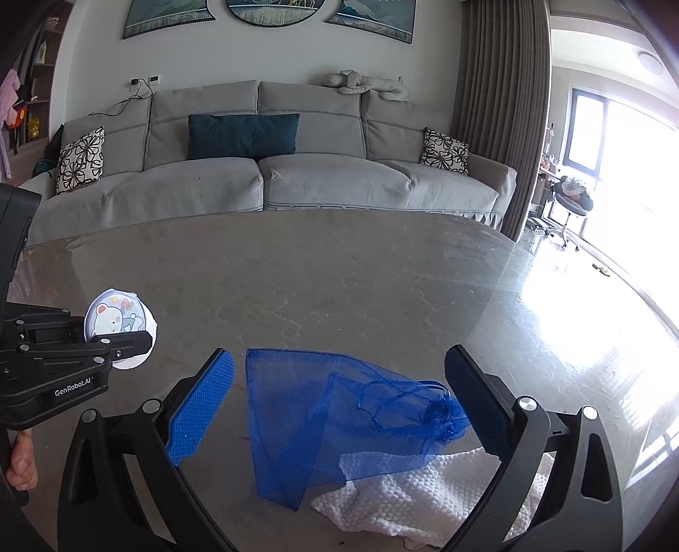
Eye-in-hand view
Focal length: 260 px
### Next: depth of pixel column 523, row 129 minus depth of pixel column 212, row 466. Report lengths in feet. Return JSON.
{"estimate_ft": 4.1}

### Next: depth of pixel column 450, row 146 minus depth of pixel column 349, row 186. Report lengths in feet. Return JSON.
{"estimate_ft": 1.7}

### Next: depth of pixel column 406, row 120 minus depth of pixel column 223, row 142. Report lengths in feet. Return JSON.
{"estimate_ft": 1.6}

### Measure the straight-line distance from pixel column 523, row 129 to pixel column 406, row 120. Report lengths in feet. Return JSON.
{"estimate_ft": 3.1}

### Can you tell how far pixel column 456, row 69 is from the camera (feet)? Return JSON.
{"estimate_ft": 5.6}

### Estimate the true distance between pixel column 223, row 142 and pixel column 450, row 146. Report lengths in feet. Return JSON.
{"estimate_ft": 5.1}

### How far apart, point to point, are pixel column 349, row 186 and pixel column 212, row 466 (feet)? Return JSON.
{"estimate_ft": 3.8}

